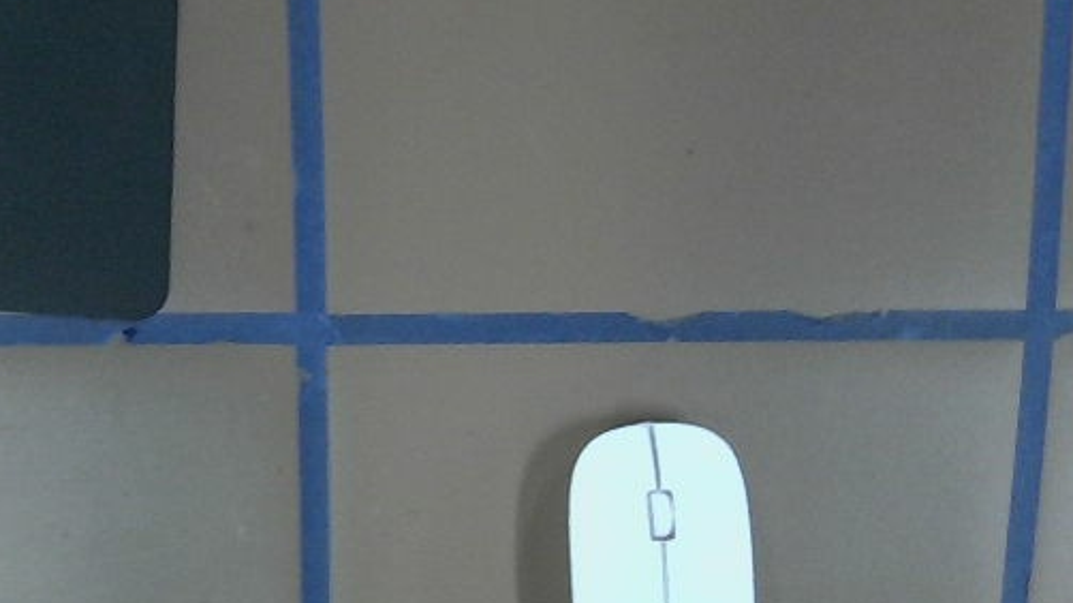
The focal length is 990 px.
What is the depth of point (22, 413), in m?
0.320
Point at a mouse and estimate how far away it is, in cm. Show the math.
Pixel: (663, 580)
Opposite edges: (571, 591), (752, 585)
Span in pixels = sqrt((752 - 571)**2 + (591 - 585)**2) = 181 px
True span ~ 5.7 cm
Distance from the camera = focal length * true span / span in pixels = 990 * 5.7 / 181 = 31.2 cm
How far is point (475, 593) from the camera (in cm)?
33.5
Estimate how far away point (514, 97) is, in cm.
31.0
